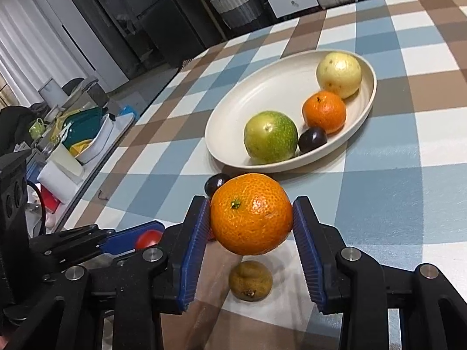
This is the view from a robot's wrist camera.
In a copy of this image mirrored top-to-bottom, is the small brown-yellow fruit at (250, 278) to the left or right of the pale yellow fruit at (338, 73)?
left
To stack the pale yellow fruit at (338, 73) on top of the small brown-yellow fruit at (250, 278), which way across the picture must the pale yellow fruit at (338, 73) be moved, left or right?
left
